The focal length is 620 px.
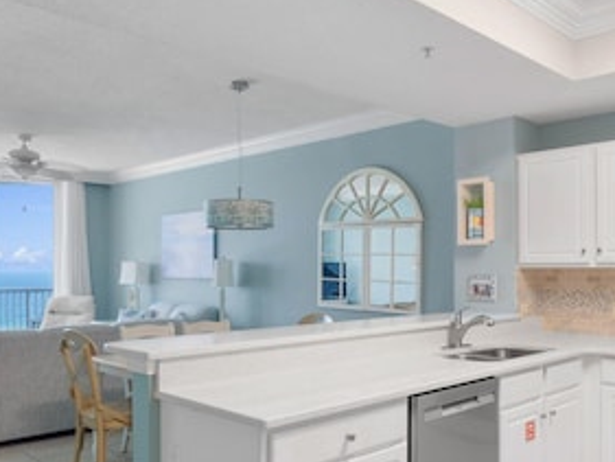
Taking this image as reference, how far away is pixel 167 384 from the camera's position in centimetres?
238

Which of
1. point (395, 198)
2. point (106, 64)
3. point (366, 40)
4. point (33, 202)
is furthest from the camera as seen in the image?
point (33, 202)

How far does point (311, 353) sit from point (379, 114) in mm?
3472

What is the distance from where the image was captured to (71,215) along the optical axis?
31.5 ft

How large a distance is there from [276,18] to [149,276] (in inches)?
271

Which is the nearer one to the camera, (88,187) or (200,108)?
(200,108)

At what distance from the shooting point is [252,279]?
23.9 feet

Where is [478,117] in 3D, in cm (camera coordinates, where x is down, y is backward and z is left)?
(-78, -423, -119)

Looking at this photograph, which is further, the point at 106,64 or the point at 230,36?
the point at 106,64

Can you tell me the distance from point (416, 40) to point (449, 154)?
248cm

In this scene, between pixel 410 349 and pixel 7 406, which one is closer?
pixel 410 349

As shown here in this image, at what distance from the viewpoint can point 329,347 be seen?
2.92 m

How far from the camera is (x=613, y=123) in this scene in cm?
399

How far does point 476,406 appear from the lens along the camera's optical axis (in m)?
2.56

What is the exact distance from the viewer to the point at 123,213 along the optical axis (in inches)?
385

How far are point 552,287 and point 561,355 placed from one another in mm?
1148

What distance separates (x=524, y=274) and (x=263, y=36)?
2418 mm

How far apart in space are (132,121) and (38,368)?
8.79 feet

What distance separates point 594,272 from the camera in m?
3.99

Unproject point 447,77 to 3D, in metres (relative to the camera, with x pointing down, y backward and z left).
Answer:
(-0.83, -3.39, -0.78)

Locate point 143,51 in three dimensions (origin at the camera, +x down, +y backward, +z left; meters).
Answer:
(-1.20, -4.40, 1.07)

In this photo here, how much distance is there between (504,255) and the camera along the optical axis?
4.16m

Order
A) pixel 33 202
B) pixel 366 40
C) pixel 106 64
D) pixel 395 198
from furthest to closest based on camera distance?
pixel 33 202 > pixel 395 198 > pixel 106 64 > pixel 366 40
